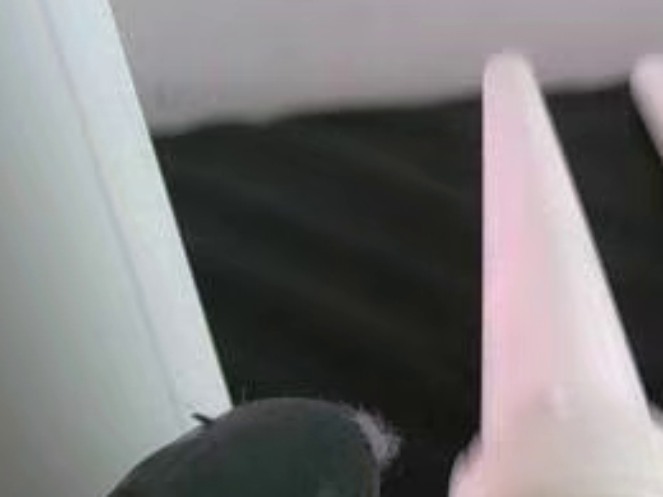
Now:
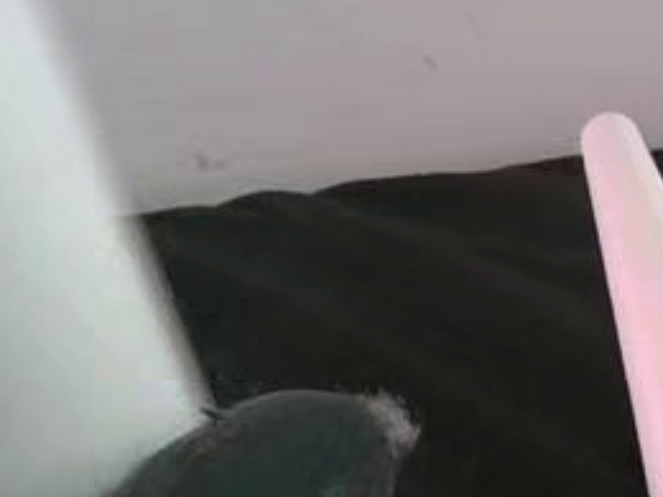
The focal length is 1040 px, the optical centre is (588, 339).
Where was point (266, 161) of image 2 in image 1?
[220, 91]
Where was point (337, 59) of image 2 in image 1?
[281, 4]
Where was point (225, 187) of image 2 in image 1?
[184, 112]
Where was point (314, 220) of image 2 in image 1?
[259, 130]
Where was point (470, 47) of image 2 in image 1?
out of view
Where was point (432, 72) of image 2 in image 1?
[362, 16]
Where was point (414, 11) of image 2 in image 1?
out of view
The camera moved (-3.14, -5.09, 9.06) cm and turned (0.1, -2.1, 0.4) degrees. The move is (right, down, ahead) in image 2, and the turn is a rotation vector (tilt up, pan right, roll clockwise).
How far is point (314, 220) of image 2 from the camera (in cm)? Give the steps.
Same point in image 1: (259, 130)
Lens distortion: small
With the camera's turn undone = (259, 130) rotated by (-0.1, 2.1, -0.4) degrees = (299, 136)
Parallax in y = 136 − 220 = -84 px
Pixels from centre = 136 − 339 = -203 px
Depth = (focal length × move down − pixels from centre × move ahead) ÷ parallax = (1040 × (-5.09) − (-203) × 9.06) ÷ (-84) = (-5293.6 − (-1839.18)) ÷ (-84) = -3454.42 ÷ (-84) = 41.1 cm
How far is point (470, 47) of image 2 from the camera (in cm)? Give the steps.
Same point in image 1: out of view, so can't triangulate
Depth ≈ 46.8 cm
